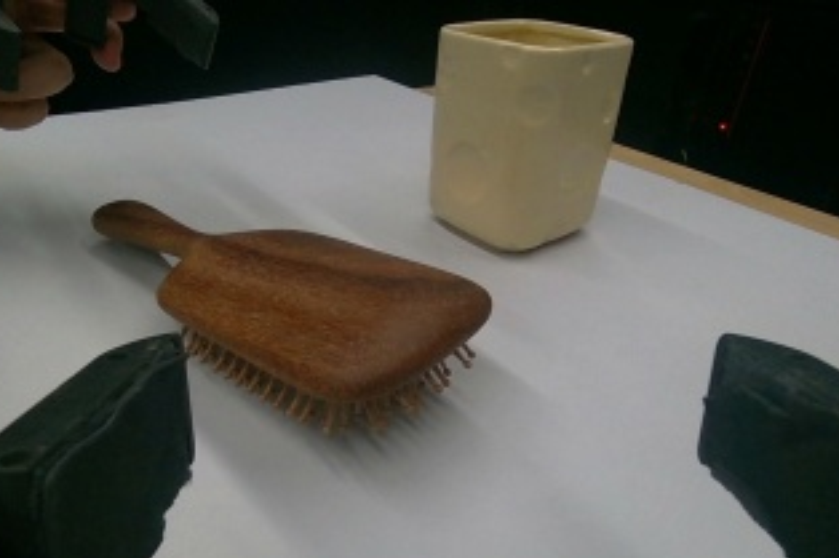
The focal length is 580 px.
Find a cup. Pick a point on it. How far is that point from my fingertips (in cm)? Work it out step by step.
Where the fingertips would meet: pixel (443, 353), depth: about 11.2 cm
Cup: pixel (530, 84), depth: about 27.4 cm
Forward = object depth - fingertip depth = 27.4 - 11.2 = 16.2 cm
Right of the fingertips: about 5.4 cm
Down from the fingertips: about -11.8 cm
Distance = sqrt(forward^2 + right^2 + down^2) = sqrt(16.2^2 + 5.4^2 + (-11.8)^2) = 20.8 cm
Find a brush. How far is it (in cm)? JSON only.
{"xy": [324, 321], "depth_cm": 18.7}
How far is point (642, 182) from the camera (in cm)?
43.5
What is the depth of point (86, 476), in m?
0.06
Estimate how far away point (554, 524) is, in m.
0.18
